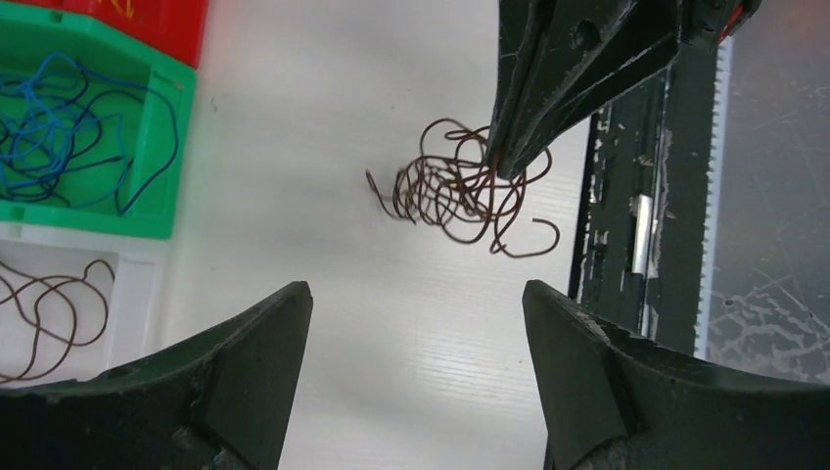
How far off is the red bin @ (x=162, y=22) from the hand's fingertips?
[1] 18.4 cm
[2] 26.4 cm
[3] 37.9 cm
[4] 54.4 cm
[2] 26.4 cm
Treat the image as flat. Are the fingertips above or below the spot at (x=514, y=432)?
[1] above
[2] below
[1] above
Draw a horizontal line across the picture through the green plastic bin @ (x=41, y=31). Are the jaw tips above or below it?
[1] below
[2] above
[1] below
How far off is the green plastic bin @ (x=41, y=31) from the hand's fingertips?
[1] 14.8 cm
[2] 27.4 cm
[2] 27.4 cm
